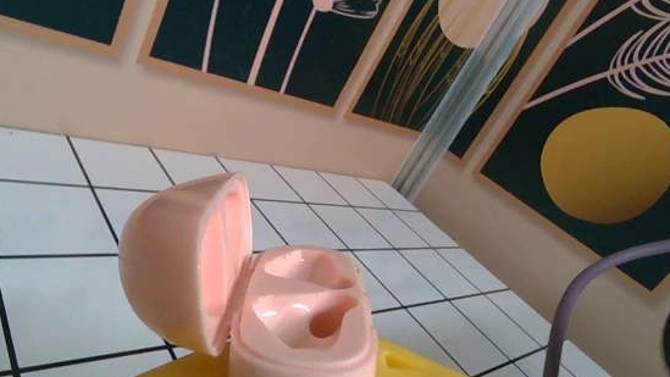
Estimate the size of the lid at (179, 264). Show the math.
Actual size ≈ 2.8 cm
Edge pixels: (158, 334), (207, 177)
Size in pixels = √((207 − 158)² + (334 − 177)²) = 164 px
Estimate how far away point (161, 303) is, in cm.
6.8
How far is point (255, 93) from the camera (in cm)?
64.2
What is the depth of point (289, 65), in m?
0.645
